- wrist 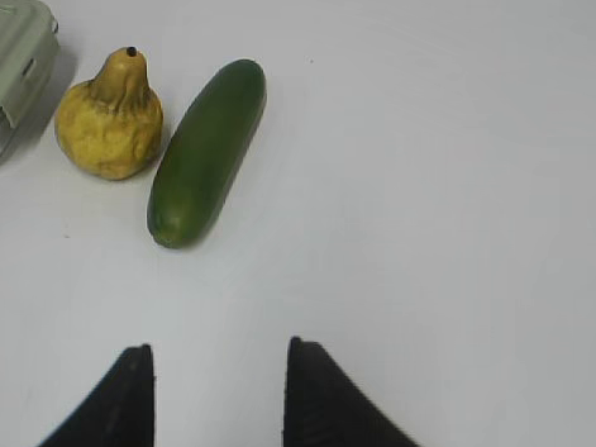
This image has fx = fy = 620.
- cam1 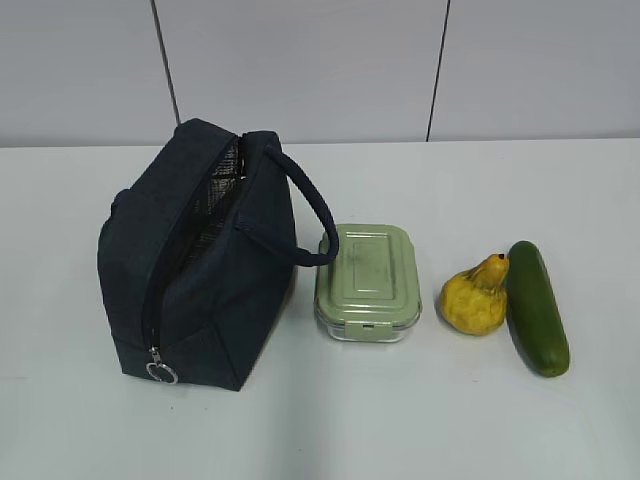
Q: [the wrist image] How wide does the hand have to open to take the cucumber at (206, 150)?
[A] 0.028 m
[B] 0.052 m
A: B
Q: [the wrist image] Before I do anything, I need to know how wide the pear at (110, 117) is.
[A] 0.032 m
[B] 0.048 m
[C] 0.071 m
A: C
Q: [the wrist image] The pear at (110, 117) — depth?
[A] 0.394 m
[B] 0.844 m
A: A
